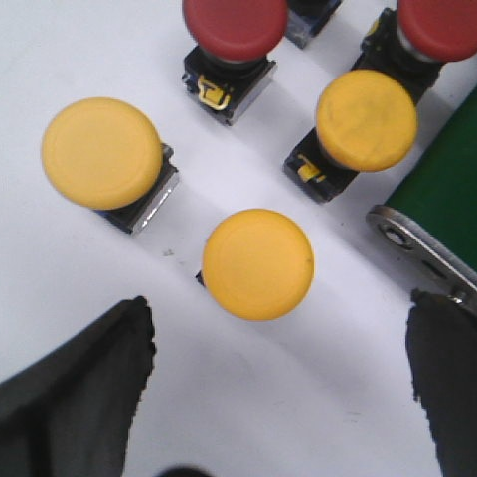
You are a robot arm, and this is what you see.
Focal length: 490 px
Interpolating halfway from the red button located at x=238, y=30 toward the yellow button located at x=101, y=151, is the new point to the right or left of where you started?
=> Left
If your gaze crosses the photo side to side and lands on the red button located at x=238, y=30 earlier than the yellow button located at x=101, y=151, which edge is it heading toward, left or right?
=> Left
